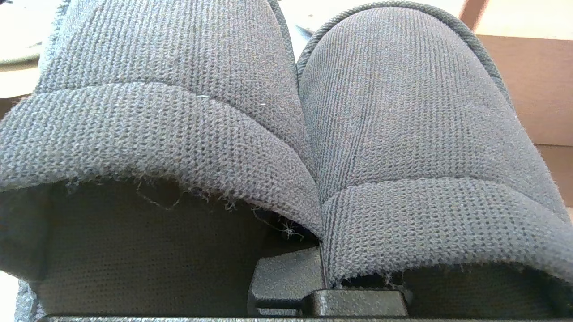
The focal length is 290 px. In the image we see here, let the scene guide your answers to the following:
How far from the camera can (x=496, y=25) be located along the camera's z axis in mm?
565

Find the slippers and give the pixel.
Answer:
(287, 133)
